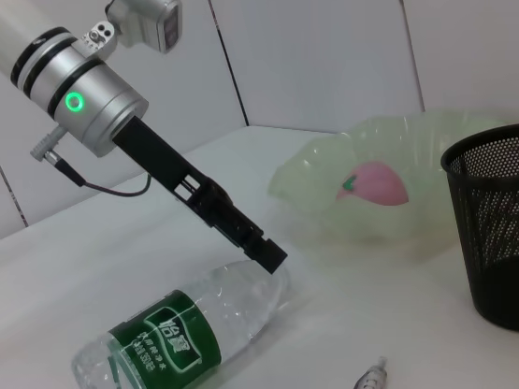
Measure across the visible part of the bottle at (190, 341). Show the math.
Physical size ≈ 5.7 cm
Edges: (163, 297), (208, 370)
Apparent size = sqrt((208 - 163)^2 + (370 - 297)^2) = 86 px
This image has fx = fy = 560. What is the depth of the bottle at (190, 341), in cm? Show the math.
Depth = focal length * physical size / apparent size = 560 * 5.7 / 86 = 37.1 cm
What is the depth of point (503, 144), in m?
0.373
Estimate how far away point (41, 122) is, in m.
0.849
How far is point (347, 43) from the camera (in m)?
0.702
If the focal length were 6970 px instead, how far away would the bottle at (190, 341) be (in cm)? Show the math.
Depth = focal length * physical size / apparent size = 6970 * 5.7 / 86 = 462.0 cm
